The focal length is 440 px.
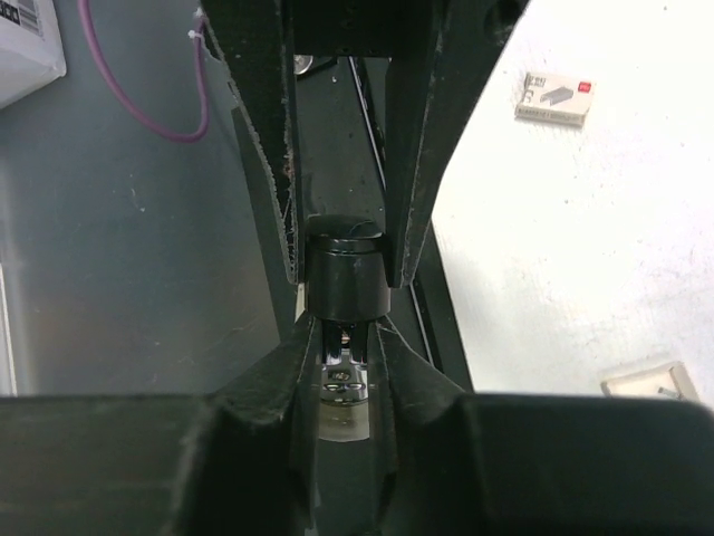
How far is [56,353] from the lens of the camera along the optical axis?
1.701 ft

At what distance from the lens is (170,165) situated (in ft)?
1.58

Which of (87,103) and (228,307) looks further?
(87,103)

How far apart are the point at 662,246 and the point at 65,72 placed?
675mm

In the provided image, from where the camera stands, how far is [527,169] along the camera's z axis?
14.14 inches

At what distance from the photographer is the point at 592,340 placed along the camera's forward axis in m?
0.33

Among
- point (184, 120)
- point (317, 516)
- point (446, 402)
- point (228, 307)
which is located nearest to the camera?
point (446, 402)

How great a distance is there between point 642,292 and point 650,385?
0.07 metres

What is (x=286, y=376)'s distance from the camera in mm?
88

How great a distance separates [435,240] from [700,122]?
212mm

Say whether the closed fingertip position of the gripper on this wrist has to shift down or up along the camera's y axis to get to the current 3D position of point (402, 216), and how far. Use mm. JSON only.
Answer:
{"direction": "up", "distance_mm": 33}

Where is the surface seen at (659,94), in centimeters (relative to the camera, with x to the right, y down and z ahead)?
(23.3, -13.1, 33.1)

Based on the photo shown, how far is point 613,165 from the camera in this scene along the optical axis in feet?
1.11

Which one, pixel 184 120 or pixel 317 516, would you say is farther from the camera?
pixel 184 120

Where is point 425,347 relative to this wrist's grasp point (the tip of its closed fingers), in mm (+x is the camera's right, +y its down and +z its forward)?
(64, 51, 229)

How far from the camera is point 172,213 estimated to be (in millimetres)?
476

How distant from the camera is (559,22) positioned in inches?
14.15

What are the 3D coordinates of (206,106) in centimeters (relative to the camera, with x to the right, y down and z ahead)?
(-15.9, -17.2, 47.0)

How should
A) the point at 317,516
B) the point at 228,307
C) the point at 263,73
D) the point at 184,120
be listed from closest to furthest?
the point at 263,73 < the point at 317,516 < the point at 228,307 < the point at 184,120

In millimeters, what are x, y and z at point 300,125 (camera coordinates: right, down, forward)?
(-53, -138, 430)

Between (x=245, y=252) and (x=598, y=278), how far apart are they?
1.035 ft

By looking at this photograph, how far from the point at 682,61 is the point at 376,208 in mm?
260

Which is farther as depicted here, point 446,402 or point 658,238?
point 658,238

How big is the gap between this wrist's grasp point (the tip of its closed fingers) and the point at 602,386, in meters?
0.27

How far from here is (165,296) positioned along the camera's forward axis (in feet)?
1.54

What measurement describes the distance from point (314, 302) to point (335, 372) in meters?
0.02

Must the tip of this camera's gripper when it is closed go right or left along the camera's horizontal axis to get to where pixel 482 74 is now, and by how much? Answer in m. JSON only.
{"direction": "right", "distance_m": 0.033}
